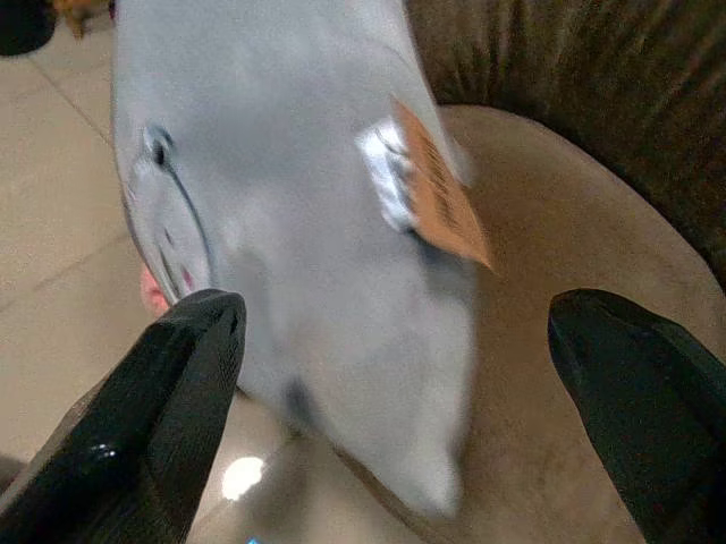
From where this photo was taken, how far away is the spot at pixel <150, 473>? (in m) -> The spot at pixel <150, 473> sits about 0.062 m away.
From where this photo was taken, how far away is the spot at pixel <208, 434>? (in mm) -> Approximately 84 mm.
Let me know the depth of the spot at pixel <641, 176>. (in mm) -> Somewhere near 608 mm.
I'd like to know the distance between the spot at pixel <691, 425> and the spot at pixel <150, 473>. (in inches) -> Approximately 3.0 in.
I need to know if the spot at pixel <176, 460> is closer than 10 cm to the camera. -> yep
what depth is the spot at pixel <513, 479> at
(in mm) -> Approximately 410 mm.
